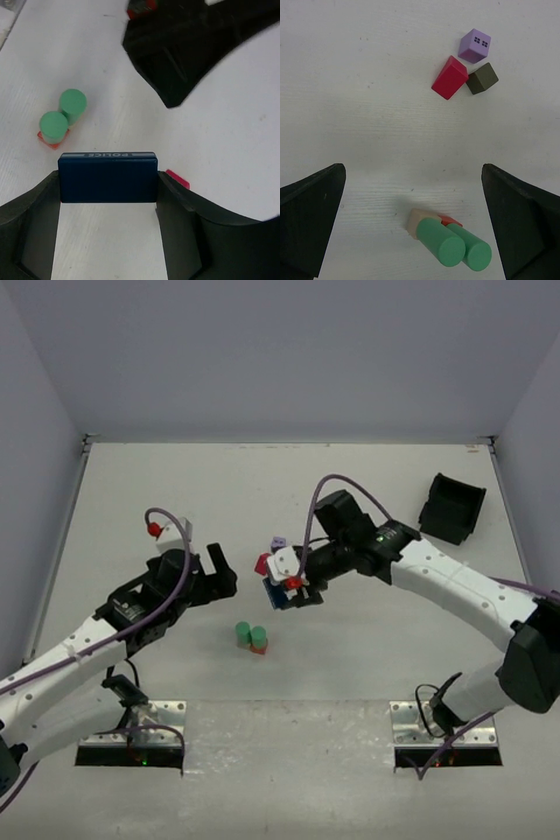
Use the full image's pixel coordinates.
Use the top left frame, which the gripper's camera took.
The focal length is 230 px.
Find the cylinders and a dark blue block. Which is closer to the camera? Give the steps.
Cylinders: pixel (65, 112), depth ≈ 24.6 cm
Dark blue block: pixel (108, 177), depth ≈ 13.4 cm
Compare the depths: 13.4 < 24.6
Answer: dark blue block
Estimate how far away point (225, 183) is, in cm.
39.4
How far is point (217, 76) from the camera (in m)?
0.419
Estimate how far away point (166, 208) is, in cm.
11.8
